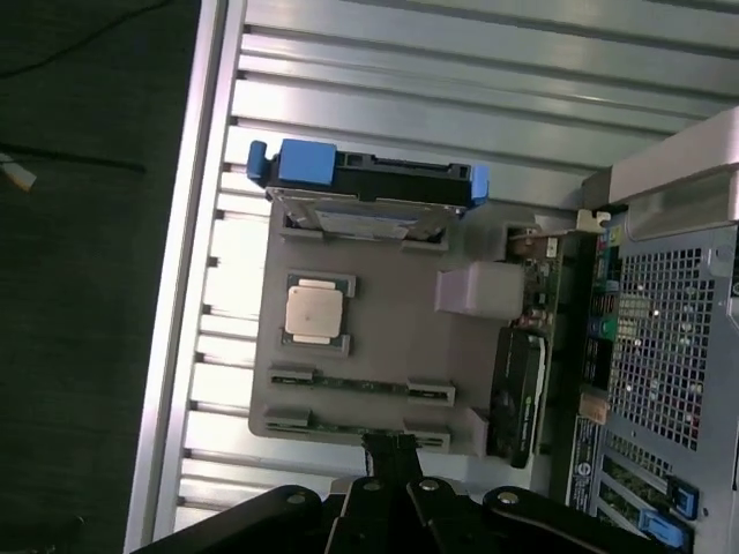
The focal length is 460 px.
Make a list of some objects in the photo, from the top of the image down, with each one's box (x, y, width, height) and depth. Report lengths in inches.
- white plastic block: [435, 261, 89, 59], 9.3 in
- black graphics card: [487, 328, 58, 141], 12.0 in
- green circuit board: [270, 375, 177, 25], 14.2 in
- green circuit board: [267, 418, 176, 30], 14.1 in

